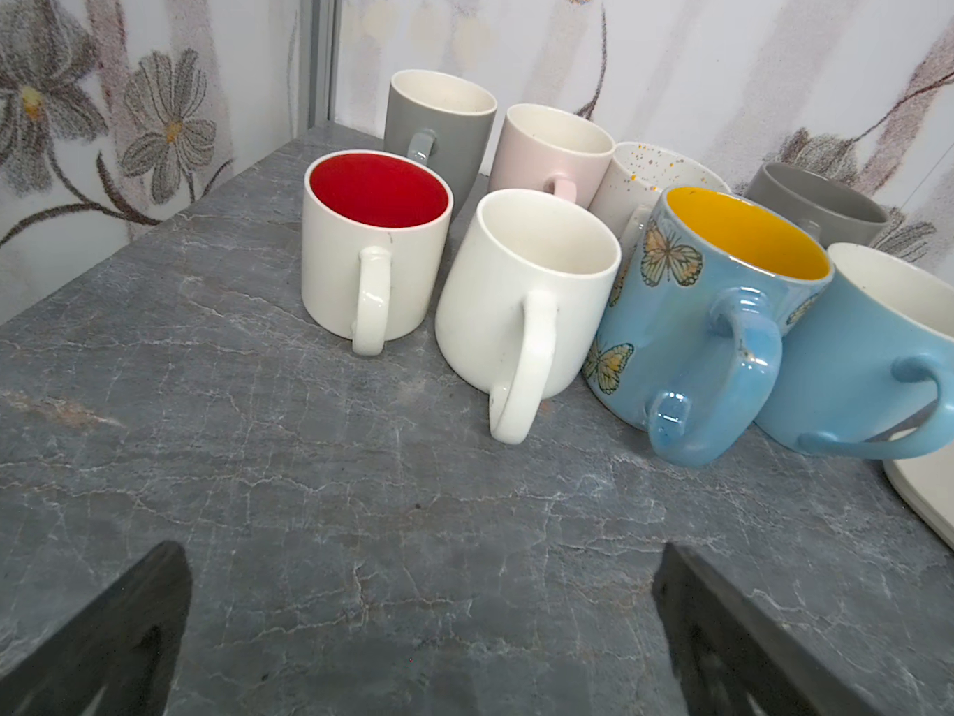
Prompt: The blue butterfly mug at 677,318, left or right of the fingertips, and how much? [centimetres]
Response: right by 12.5

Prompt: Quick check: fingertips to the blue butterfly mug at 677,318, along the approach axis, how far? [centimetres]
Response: 13.9

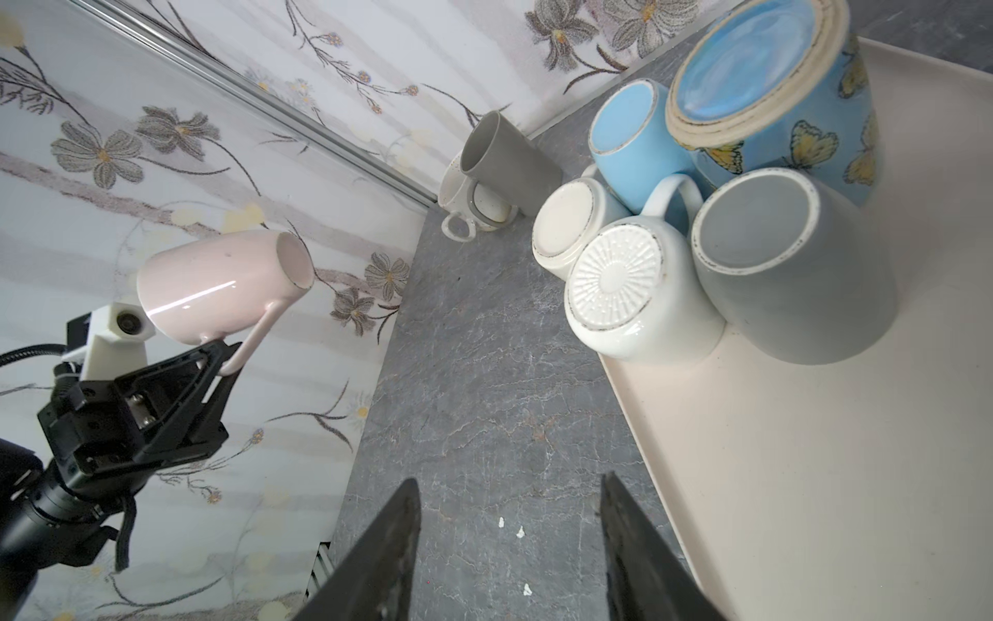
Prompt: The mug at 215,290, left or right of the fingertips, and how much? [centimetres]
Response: left by 22.9

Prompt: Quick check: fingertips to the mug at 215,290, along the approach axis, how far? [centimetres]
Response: 18.5

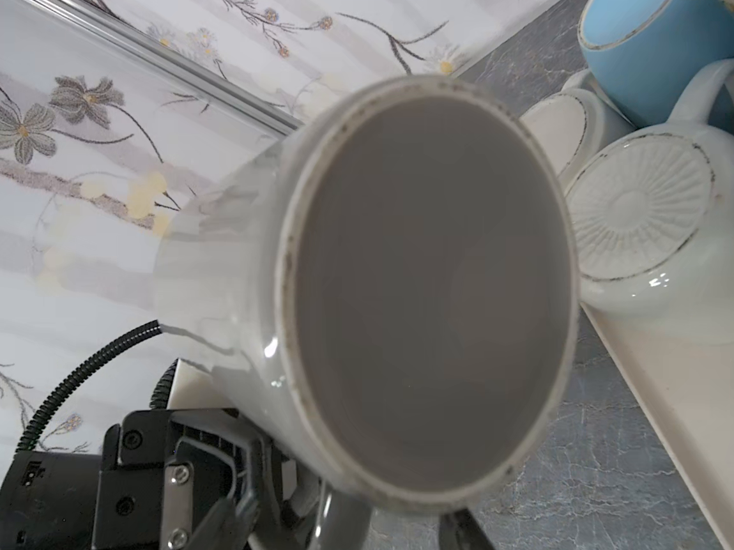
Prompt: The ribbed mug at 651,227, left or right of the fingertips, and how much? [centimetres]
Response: right by 14.3

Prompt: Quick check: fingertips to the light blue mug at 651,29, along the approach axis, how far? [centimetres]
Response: 18.3

